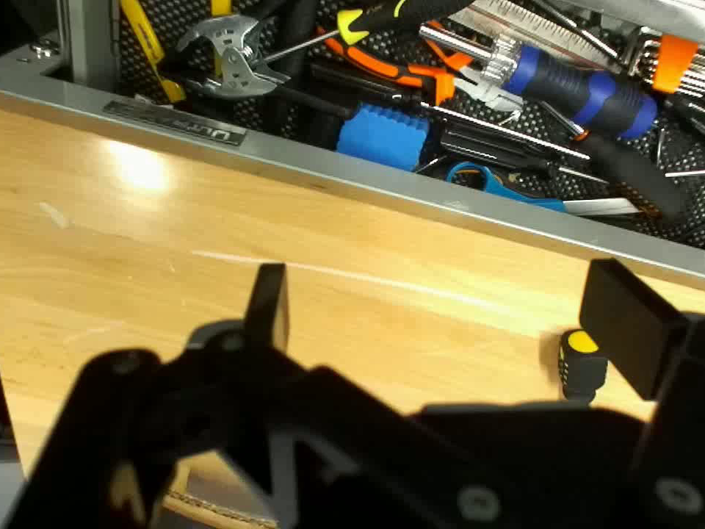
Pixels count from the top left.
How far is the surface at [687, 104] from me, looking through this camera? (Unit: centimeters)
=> I'd estimate 39.7 cm.
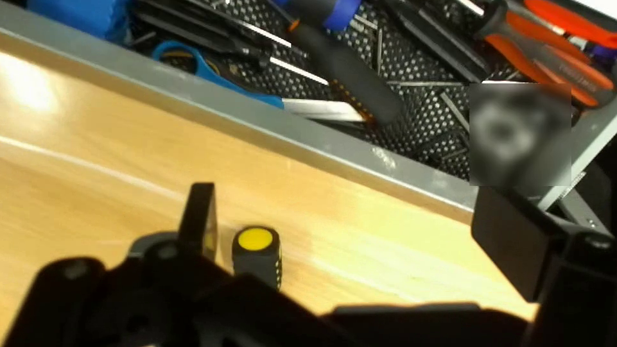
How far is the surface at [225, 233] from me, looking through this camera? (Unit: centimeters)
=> I'd estimate 30.8 cm.
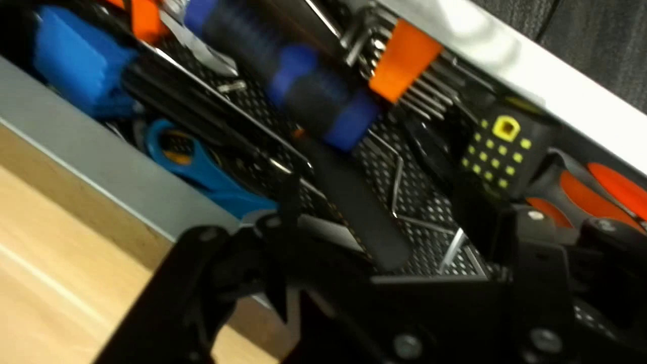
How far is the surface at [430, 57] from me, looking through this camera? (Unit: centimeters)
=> I'd estimate 20.4 cm.
